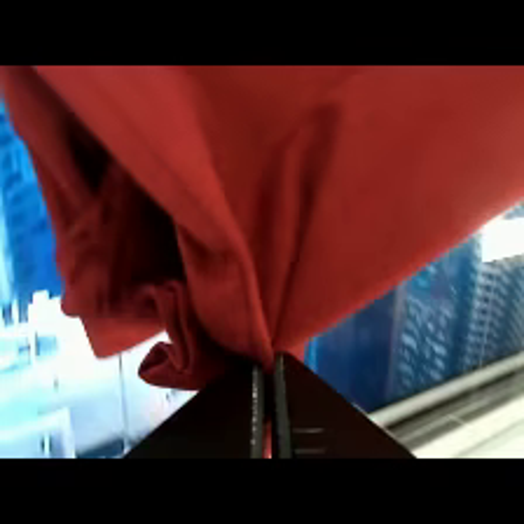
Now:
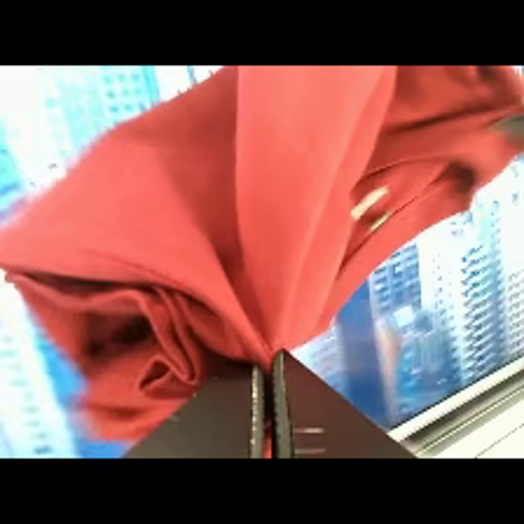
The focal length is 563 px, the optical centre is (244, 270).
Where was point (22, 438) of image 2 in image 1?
out of view
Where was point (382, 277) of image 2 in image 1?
hidden
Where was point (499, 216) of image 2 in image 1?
out of view
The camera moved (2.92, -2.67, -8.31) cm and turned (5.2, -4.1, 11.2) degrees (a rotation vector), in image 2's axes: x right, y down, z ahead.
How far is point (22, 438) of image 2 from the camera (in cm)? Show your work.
In image 1: out of view, so can't triangulate
Depth by eye ≈ 28.8 cm
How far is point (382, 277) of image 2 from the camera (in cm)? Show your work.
In image 1: hidden, so can't triangulate
Depth by eye ≈ 43.0 cm
